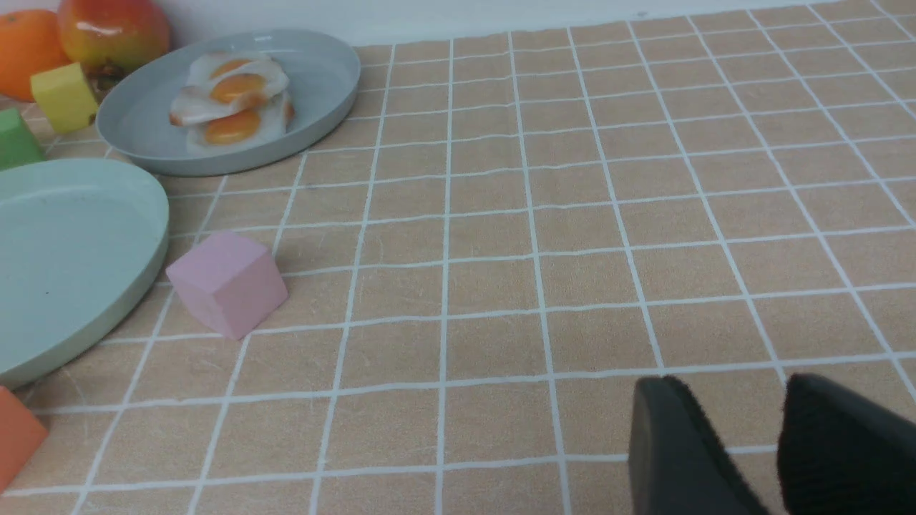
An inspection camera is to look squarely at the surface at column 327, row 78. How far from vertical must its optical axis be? 10°
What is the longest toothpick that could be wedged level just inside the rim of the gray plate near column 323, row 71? 7.0 in
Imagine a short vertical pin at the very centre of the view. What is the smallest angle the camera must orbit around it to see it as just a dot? 48°
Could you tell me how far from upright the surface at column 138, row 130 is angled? 78°
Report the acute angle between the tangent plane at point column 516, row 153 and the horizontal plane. 0°
